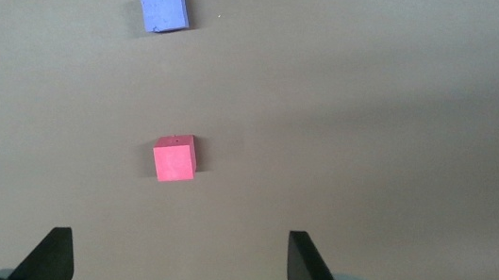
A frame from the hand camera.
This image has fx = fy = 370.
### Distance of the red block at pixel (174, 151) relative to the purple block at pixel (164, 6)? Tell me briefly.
Around 227 millimetres, point to point.

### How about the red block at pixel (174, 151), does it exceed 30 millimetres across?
Yes.

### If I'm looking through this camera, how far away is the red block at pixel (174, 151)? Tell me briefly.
Roughly 592 millimetres.

